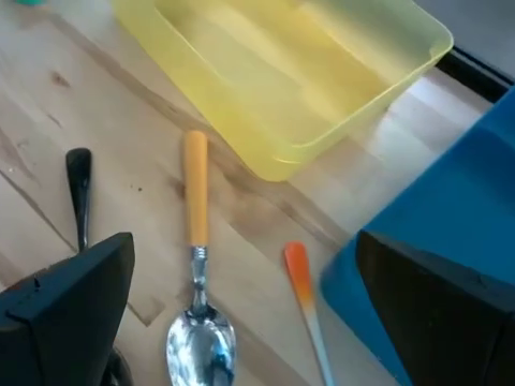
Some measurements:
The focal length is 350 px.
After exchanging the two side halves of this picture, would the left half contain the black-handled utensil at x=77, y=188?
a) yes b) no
b) no
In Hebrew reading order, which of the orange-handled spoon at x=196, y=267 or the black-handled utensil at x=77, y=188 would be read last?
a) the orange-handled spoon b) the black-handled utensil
b) the black-handled utensil
